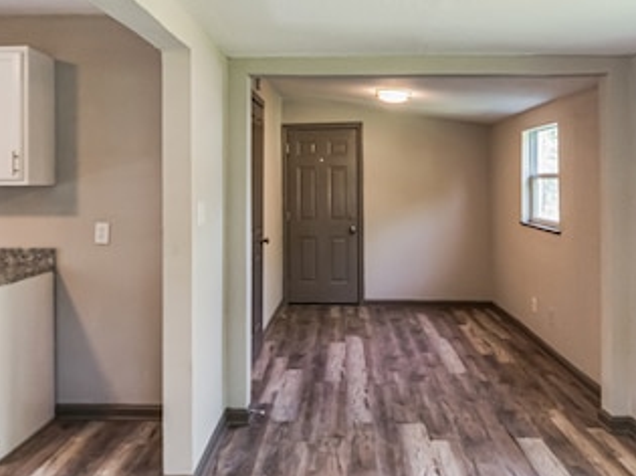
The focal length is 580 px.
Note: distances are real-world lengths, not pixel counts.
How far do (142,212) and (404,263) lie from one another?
12.6 feet

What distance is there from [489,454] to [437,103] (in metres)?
3.32

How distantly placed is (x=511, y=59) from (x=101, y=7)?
7.24ft

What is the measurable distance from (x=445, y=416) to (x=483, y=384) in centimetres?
67

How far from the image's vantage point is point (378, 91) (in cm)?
494

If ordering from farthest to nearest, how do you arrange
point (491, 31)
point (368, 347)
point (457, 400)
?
1. point (368, 347)
2. point (457, 400)
3. point (491, 31)

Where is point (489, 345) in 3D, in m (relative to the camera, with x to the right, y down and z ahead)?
(1.46, 0.90, 5.02)

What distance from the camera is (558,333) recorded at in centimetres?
453

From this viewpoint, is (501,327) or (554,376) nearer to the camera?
(554,376)

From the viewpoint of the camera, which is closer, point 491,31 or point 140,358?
point 491,31

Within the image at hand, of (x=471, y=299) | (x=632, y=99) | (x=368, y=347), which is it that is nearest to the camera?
(x=632, y=99)

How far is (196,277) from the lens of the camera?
2.71 metres

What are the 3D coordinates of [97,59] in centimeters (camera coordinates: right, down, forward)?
(-127, -103, 325)

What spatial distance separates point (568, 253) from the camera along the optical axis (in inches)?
171

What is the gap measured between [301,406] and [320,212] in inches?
124

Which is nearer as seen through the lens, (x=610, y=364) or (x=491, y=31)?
(x=491, y=31)

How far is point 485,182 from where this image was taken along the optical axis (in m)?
6.48

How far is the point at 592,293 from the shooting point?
390 centimetres

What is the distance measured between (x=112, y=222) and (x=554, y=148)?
357 centimetres

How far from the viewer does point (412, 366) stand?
4492 millimetres

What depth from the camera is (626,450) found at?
122 inches

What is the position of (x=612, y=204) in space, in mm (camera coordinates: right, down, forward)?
(1661, -196, 3266)

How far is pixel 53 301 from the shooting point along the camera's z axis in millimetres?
3368
